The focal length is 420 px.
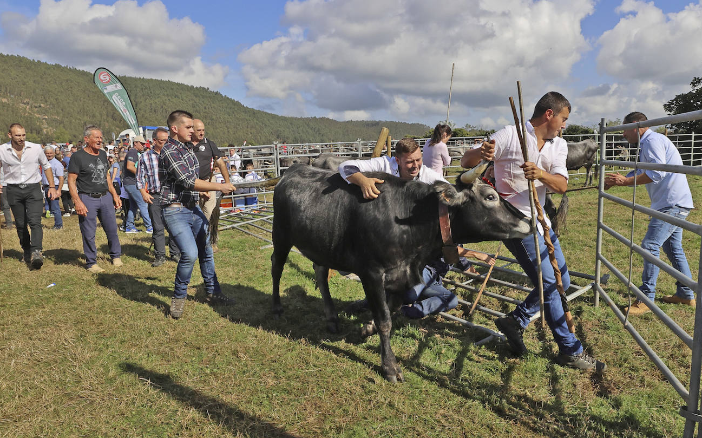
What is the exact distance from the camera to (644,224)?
29.5 feet

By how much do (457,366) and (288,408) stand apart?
5.08 ft

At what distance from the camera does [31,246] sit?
7087 millimetres

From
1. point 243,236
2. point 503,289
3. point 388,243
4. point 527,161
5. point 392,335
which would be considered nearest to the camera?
point 527,161

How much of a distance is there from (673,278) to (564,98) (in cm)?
409

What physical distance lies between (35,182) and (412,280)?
686 centimetres

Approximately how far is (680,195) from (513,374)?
2.83m

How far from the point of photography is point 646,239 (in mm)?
4578

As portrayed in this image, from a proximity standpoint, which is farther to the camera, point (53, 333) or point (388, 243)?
point (53, 333)

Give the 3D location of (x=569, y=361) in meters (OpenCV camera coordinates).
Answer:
(1.91, 1.24, 3.63)

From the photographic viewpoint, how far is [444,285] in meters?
5.68

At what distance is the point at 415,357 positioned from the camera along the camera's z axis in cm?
395

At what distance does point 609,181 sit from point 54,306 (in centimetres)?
680

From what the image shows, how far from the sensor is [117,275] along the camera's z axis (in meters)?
6.75

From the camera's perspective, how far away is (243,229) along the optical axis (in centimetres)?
1000

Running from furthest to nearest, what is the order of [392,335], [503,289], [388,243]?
[503,289] > [392,335] > [388,243]

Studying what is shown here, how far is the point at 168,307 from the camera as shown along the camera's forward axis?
5.35 meters

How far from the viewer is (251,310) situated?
5.25m

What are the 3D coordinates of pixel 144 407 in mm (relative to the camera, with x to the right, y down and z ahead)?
(-1612, 1474, 3269)

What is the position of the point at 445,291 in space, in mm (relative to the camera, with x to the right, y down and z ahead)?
(1044, 804, 4618)

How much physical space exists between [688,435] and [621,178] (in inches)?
104

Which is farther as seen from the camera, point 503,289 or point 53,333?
point 503,289

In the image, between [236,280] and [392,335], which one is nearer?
[392,335]
